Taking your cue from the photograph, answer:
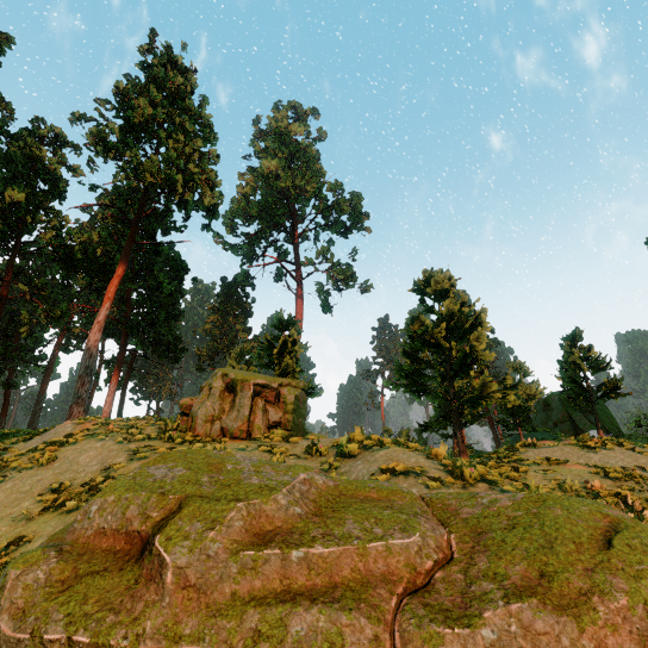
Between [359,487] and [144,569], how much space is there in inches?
74.8

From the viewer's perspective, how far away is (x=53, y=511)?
8514 mm

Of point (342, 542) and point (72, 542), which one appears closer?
point (342, 542)

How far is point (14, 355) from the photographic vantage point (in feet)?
135

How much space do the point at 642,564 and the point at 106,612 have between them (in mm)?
3540

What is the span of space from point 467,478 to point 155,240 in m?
40.3

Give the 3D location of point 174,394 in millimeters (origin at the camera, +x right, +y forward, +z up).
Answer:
(-29018, 73456, -13794)

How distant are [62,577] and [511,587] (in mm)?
3058

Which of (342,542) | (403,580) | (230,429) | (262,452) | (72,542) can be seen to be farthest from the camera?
(230,429)

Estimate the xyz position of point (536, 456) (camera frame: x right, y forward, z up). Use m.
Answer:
(8.08, 14.43, -5.06)

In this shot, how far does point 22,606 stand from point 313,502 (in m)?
2.11

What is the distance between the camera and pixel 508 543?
279cm

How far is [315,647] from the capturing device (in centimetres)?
212

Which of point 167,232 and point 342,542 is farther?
point 167,232

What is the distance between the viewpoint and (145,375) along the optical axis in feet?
239

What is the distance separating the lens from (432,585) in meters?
2.49

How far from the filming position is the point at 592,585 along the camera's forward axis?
238 centimetres

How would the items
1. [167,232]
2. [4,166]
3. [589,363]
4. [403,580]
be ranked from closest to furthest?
[403,580], [589,363], [4,166], [167,232]

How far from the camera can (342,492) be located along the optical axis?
3.54 m

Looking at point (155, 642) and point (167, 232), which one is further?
point (167, 232)

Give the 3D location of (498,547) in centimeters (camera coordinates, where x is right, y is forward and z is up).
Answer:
(128, 277, -164)

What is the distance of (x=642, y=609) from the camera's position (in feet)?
7.39

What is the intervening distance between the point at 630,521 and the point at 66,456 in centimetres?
1274
